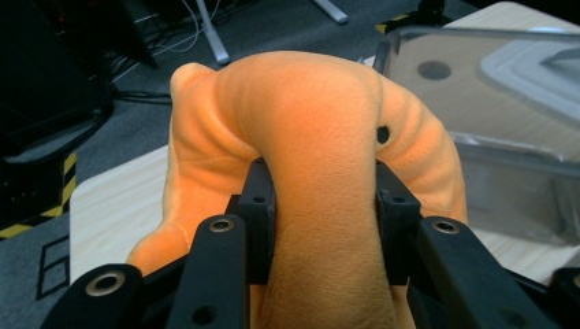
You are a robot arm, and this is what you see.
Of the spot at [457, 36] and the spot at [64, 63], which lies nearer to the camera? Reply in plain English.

Comparing how far the spot at [457, 36] and the spot at [64, 63] are from the camera, the nearer is the spot at [457, 36].

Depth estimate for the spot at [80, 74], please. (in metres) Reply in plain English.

The estimated depth of the spot at [80, 74] from the camera is 1.35 m.

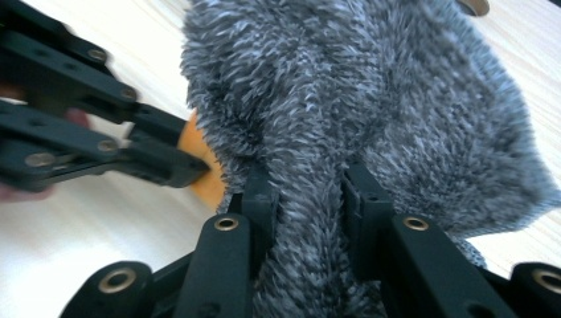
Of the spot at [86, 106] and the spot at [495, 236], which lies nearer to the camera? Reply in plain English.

Comparing how far the spot at [86, 106] and the spot at [495, 236] are from the camera, the nearer is the spot at [86, 106].

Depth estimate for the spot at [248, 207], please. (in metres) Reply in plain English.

The estimated depth of the spot at [248, 207] from the camera is 0.07 m.

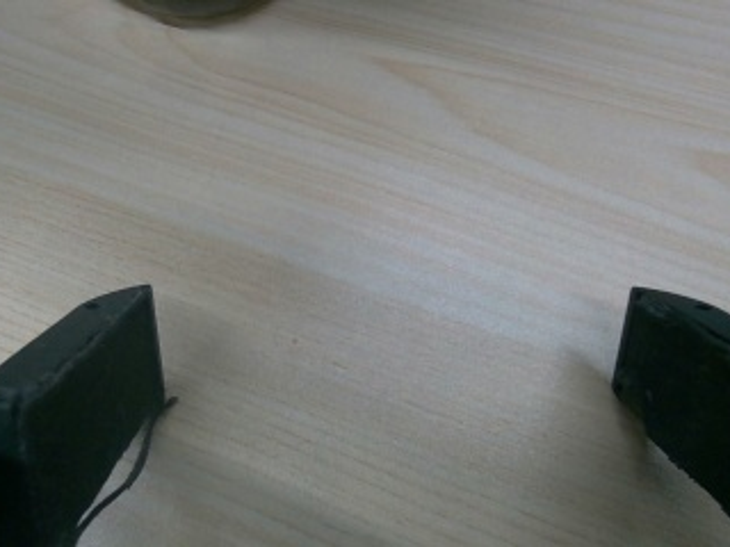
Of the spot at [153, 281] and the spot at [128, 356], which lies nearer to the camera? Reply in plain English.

Comparing how far the spot at [153, 281] and the spot at [128, 356] are from the camera, the nearer is the spot at [128, 356].

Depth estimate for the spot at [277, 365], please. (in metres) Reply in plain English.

The estimated depth of the spot at [277, 365] from the camera is 0.10 m.

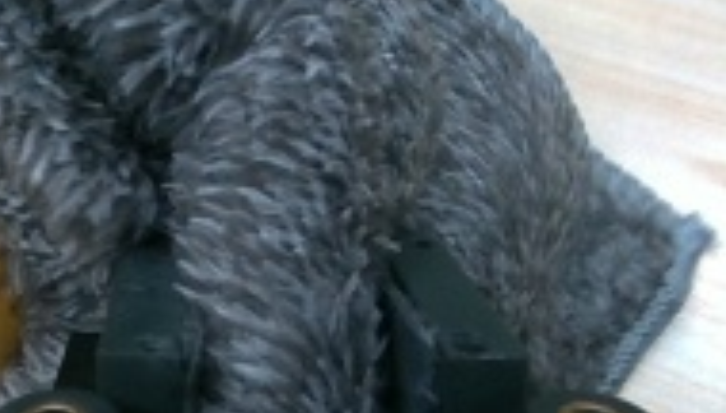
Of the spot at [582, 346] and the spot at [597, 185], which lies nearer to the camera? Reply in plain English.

Comparing how far the spot at [582, 346] and the spot at [597, 185] are from the camera, the nearer is the spot at [582, 346].

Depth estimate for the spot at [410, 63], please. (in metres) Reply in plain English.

The estimated depth of the spot at [410, 63] from the camera is 0.10 m.

